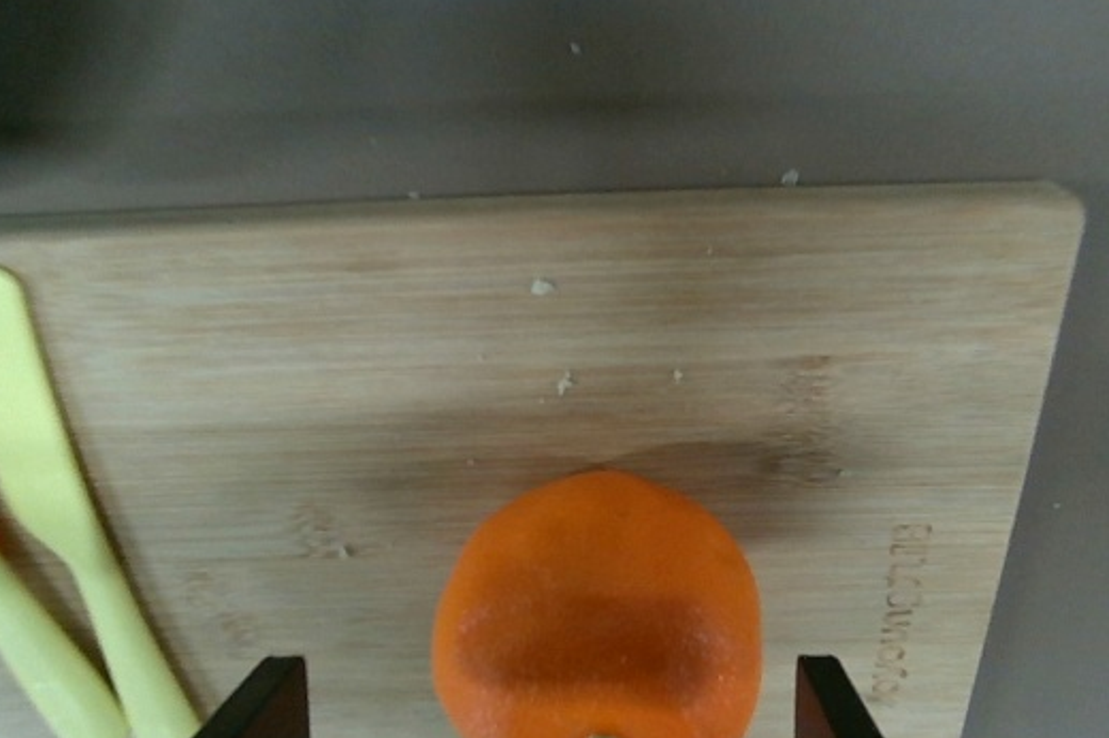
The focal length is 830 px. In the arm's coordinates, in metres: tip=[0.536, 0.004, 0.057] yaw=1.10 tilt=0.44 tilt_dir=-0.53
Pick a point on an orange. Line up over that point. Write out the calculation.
Orange: at (596, 628)
Where the gripper would land: (554, 673)
Error right in the picture ≈ 0.008 m
Error up in the picture ≈ 0.013 m
Picture right, in the arm's axes = (cos(yaw), sin(yaw)) = (cos(1.10), sin(1.10)) = (0.454, 0.891)
Picture up, in the arm's axes = (-sin(yaw), cos(yaw)) = (-0.891, 0.454)
Move = error right · picture right + error up · picture up = 0.008 · (0.454, 0.891) + 0.013 · (-0.891, 0.454) = (-0.008, 0.013) m
New position = tip + move = (0.536, 0.004) + (-0.008, 0.013) = (0.528, 0.017) m
Length of the move = √((-0.008)² + 0.013²) = 0.015 m
Lined up before moving (within 0.02 m)? 0.015 < 0.02, so yes
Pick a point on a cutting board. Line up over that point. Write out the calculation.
Cutting board: at (308, 393)
Where the gripper would land: (554, 673)
Error right in the picture ≈ -0.060 m
Error up in the picture ≈ 0.034 m
Picture right, in the arm's axes = (cos(yaw), sin(yaw)) = (cos(1.10), sin(1.10)) = (0.454, 0.891)
Picture up, in the arm's axes = (-sin(yaw), cos(yaw)) = (-0.891, 0.454)
Move = error right · picture right + error up · picture up = -0.060 · (0.454, 0.891) + 0.034 · (-0.891, 0.454) = (-0.058, -0.038) m
New position = tip + move = (0.536, 0.004) + (-0.058, -0.038) = (0.478, -0.034) m
Length of the move = √((-0.058)² + (-0.038)²) = 0.069 m
Lined up before moving (within 0.02 m)? 0.069 ≥ 0.02, so no
